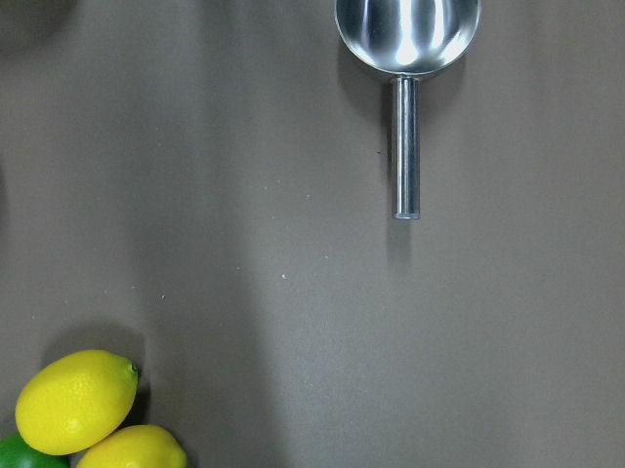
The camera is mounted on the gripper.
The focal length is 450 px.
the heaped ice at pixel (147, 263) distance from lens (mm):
Can't see any heaped ice
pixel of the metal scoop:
(407, 29)
